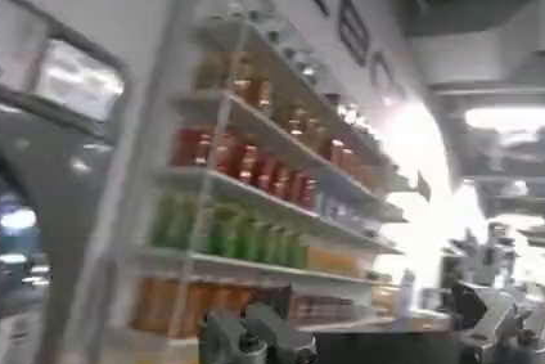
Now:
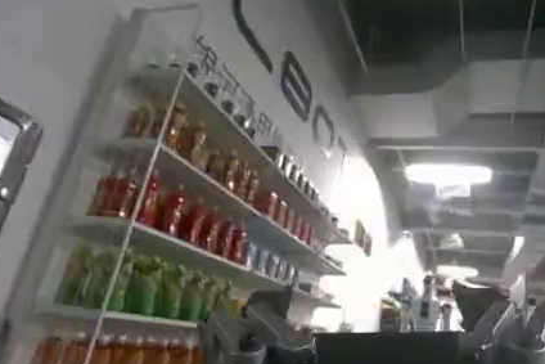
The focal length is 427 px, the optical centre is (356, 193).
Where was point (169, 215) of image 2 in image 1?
[242, 163]
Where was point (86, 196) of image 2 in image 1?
[166, 147]
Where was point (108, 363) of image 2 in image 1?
[197, 300]
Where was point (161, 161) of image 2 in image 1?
[231, 111]
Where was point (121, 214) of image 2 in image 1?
[198, 163]
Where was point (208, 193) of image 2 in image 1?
[276, 142]
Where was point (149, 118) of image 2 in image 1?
[217, 70]
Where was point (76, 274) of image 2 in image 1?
[164, 220]
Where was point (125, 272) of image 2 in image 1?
[206, 217]
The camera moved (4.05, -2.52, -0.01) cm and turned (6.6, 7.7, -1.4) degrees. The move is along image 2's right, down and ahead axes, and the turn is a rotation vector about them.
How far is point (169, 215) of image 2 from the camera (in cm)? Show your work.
Same point in image 1: (242, 163)
Lens distortion: small
Without the rotation = (242, 163) rotated by (-6.6, -7.7, 1.4) degrees = (178, 208)
Shift in x = 178 - 169 = 9 px, too small to triangulate
Depth ~ 177.9 cm
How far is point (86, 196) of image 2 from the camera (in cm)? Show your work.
Same point in image 1: (166, 147)
Lens distortion: small
Without the rotation = (166, 147) rotated by (-6.6, -7.7, 1.4) degrees = (95, 189)
Shift in x = 95 - 86 = 9 px, too small to triangulate
Depth ~ 161.5 cm
